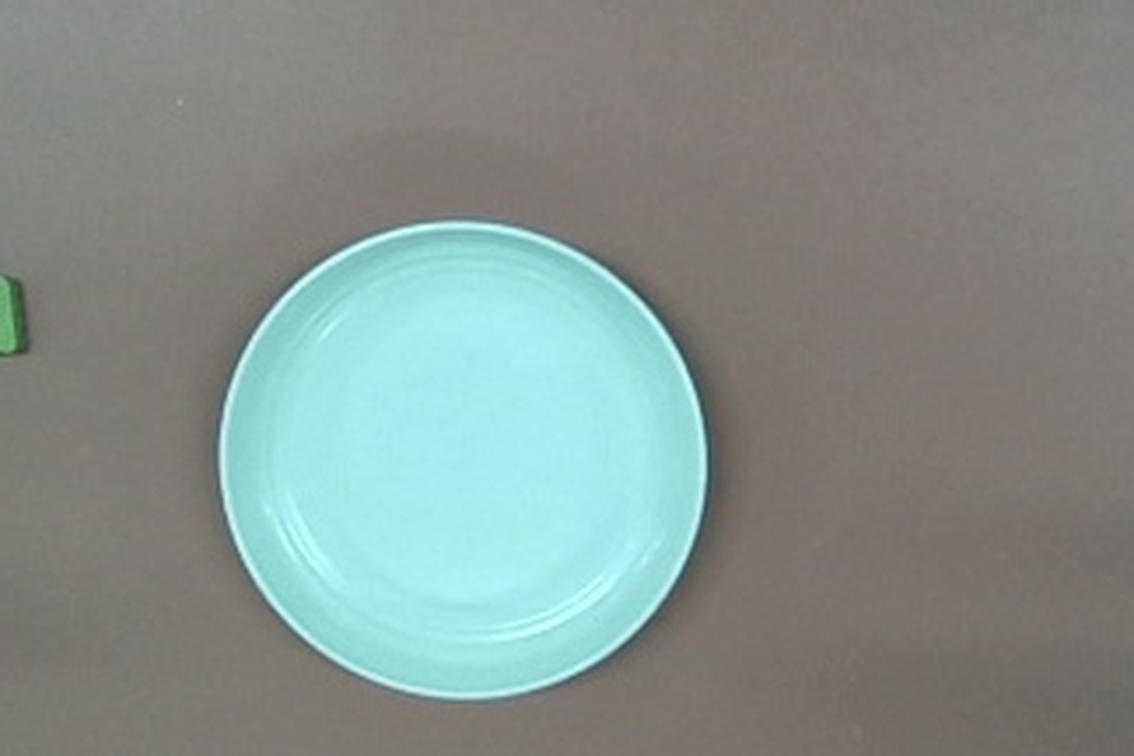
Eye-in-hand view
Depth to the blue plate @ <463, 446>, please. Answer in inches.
Maybe 22.5 inches.

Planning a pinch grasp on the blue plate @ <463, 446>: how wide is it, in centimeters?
Maybe 19.8 centimeters.

